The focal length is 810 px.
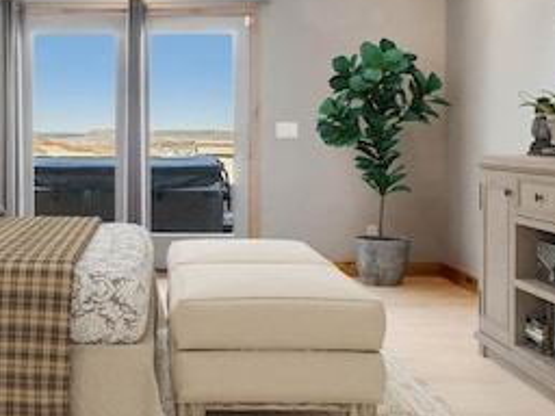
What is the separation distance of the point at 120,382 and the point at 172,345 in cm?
22

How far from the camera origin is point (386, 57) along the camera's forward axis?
18.7 ft

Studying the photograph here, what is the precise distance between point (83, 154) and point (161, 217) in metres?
0.78

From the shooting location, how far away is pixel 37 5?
585 cm

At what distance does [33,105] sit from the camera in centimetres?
606

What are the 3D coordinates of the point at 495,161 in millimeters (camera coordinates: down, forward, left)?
(-224, 3985, -982)

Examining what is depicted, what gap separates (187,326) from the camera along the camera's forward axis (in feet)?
9.05

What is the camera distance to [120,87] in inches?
241

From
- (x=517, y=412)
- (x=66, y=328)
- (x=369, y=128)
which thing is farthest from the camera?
(x=369, y=128)

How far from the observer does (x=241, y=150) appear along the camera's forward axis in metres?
6.28

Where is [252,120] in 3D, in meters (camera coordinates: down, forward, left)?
(-0.67, 6.20, 0.20)

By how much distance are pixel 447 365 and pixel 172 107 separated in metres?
3.07

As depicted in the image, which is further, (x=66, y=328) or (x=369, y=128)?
(x=369, y=128)

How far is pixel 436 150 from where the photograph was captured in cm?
636

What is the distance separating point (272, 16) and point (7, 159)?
2.26 metres

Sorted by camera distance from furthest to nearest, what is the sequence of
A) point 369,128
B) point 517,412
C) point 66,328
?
point 369,128, point 517,412, point 66,328

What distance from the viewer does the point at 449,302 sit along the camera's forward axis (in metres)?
5.47

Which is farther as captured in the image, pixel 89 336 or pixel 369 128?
pixel 369 128

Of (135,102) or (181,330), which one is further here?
(135,102)

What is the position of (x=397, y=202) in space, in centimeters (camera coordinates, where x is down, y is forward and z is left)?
(-5, 636, -87)

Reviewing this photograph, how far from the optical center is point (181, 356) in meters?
2.78

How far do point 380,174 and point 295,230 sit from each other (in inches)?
32.1

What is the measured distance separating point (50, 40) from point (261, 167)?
6.18 feet
